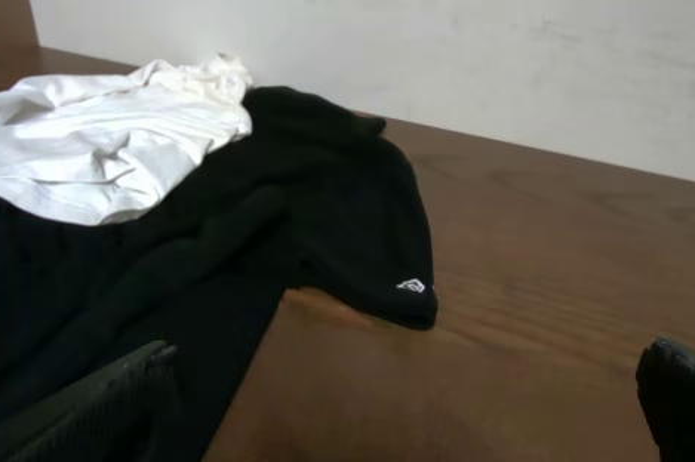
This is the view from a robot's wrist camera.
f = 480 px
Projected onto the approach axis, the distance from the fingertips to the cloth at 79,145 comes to 0.270 m.
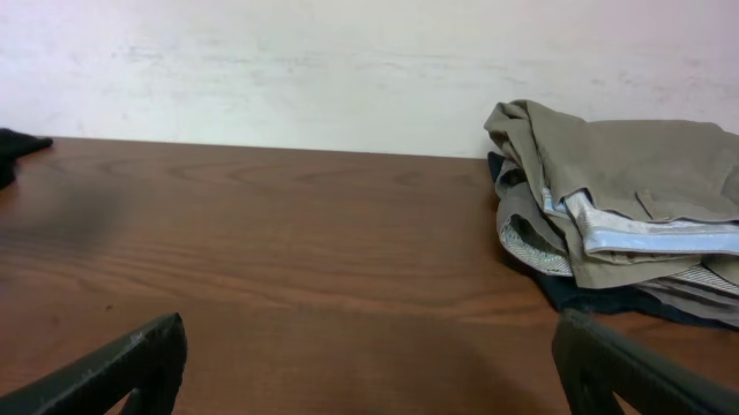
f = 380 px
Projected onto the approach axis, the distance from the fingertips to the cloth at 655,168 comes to 0.300 m.
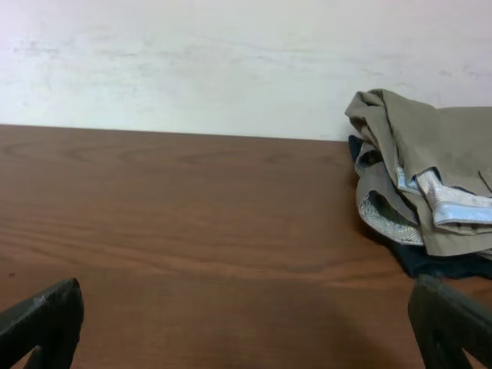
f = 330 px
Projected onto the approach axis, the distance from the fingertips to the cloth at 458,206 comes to 0.185 m.
